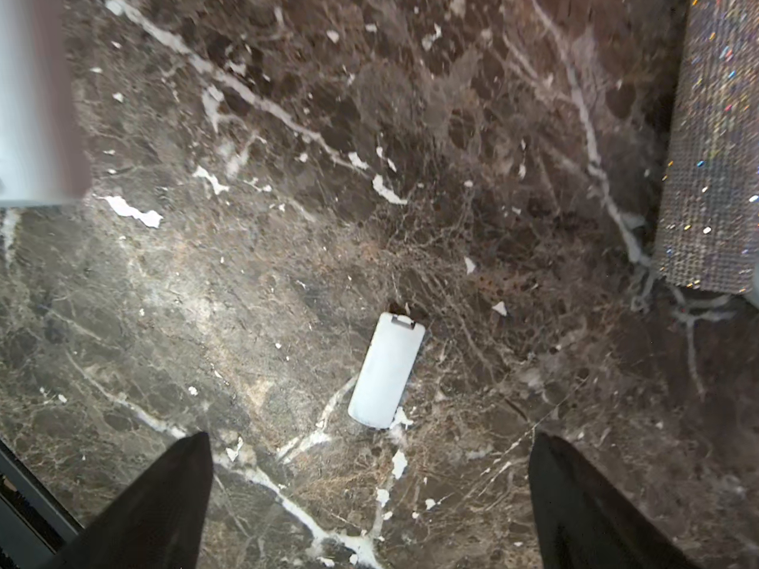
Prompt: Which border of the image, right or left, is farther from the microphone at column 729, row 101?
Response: left

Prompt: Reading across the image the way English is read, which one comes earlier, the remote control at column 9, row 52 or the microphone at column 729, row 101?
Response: the remote control

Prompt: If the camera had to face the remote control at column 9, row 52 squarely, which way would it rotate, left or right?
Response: left

